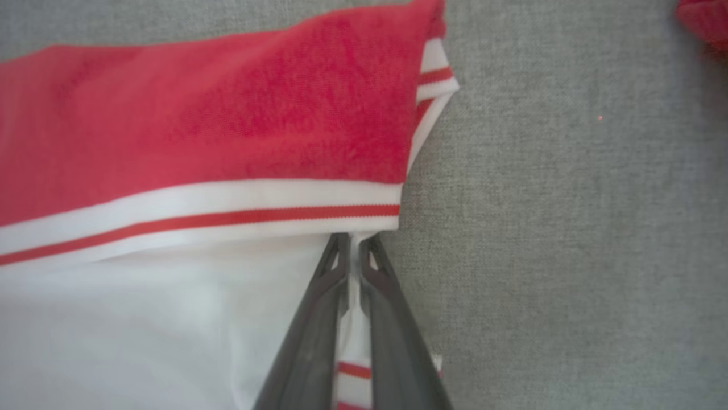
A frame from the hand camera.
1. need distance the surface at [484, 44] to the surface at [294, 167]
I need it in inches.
2.7 in
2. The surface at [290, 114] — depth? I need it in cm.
7.9 cm
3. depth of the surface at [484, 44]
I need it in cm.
8.5 cm
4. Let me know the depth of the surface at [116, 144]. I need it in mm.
84 mm
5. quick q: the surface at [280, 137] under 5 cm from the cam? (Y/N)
N
